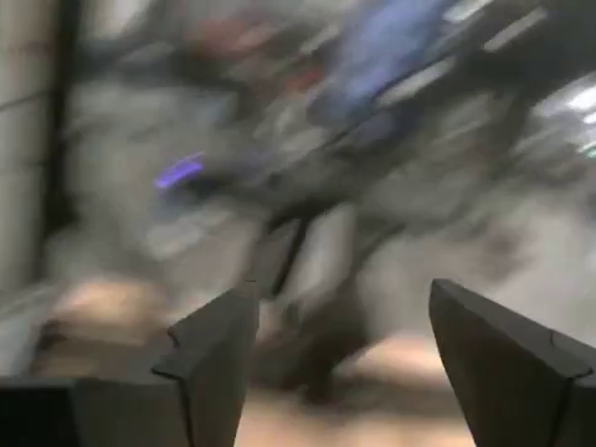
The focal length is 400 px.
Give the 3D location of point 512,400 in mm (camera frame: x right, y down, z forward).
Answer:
(38, 31, 70)

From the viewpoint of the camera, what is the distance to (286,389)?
0.575 meters

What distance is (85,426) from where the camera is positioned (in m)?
0.037

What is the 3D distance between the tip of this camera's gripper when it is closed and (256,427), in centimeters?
46.7

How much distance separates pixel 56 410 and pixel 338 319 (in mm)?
543

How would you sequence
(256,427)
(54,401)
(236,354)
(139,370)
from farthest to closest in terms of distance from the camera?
(256,427) > (236,354) > (139,370) > (54,401)

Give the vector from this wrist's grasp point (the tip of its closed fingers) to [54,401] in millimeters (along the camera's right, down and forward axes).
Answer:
(-35, -3, -73)

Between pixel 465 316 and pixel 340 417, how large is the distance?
539 millimetres

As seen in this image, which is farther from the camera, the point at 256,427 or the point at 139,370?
the point at 256,427

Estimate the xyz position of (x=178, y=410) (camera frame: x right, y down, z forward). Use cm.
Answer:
(-1.7, 2.6, 5.7)

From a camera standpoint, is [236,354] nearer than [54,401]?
No

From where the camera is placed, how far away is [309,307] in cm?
56.0

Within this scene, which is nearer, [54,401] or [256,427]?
[54,401]

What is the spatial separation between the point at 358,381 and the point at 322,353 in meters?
0.112

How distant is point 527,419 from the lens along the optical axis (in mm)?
67

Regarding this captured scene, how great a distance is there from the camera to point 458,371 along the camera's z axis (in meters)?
0.089

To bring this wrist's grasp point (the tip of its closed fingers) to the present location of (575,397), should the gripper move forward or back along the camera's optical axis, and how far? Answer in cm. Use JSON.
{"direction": "back", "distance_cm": 5.3}

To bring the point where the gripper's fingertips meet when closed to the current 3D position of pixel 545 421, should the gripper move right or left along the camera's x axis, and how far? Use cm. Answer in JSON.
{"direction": "right", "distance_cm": 2.6}

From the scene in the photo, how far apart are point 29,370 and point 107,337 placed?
0.312 feet

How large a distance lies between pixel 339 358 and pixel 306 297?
10.2 centimetres

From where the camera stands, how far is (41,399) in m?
0.036

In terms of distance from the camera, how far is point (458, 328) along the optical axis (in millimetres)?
88

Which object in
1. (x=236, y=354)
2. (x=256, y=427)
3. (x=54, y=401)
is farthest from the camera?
(x=256, y=427)

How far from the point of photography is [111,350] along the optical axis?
0.516 meters

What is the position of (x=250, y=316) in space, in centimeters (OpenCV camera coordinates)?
(-1.1, 2.1, 9.2)

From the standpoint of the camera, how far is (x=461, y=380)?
0.289 ft

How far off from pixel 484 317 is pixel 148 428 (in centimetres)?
6.5
